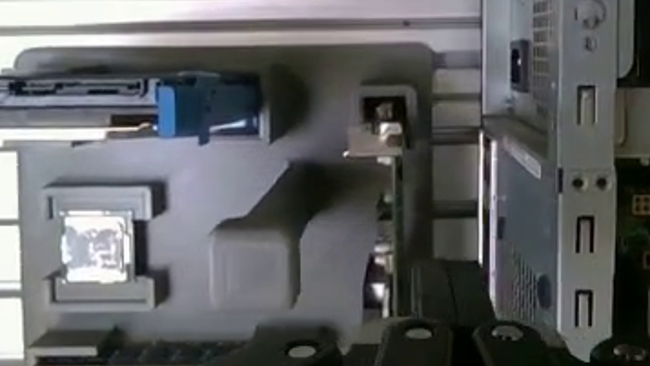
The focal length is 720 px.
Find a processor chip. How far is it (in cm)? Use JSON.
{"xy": [97, 237], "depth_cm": 36.2}
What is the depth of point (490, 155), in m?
0.346
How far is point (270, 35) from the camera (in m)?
0.377
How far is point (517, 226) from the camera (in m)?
0.273
